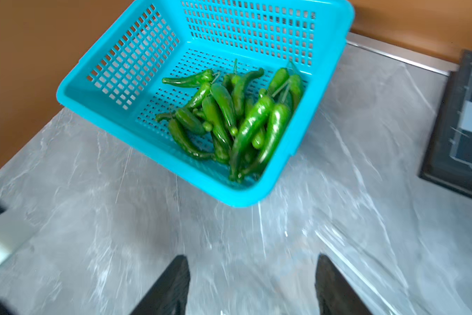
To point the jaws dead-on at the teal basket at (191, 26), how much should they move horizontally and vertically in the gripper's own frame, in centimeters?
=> 11.8 centimeters left / 5.9 centimeters up
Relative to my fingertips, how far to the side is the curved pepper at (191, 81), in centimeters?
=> 10.5 centimeters left
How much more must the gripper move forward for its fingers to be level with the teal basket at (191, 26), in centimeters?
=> about 42.7 centimeters
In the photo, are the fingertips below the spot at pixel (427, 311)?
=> no
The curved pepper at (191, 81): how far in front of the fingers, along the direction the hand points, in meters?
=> about 0.336 meters
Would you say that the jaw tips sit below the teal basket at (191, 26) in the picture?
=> yes
